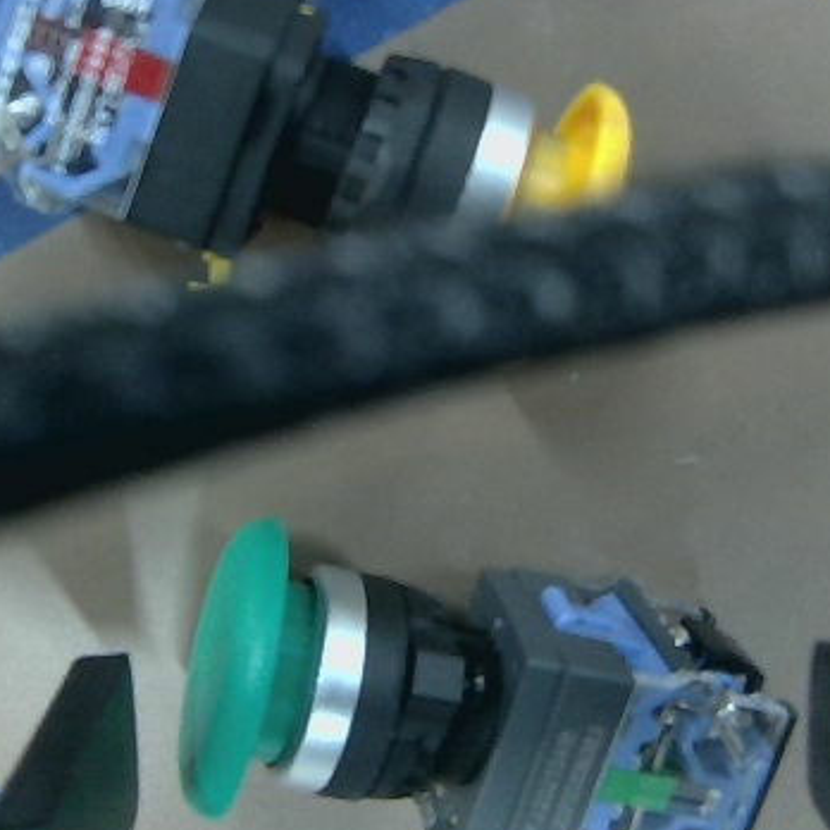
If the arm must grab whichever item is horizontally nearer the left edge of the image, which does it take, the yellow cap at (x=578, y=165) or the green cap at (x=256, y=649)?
the green cap
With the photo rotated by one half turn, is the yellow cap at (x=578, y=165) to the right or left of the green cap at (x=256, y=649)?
left
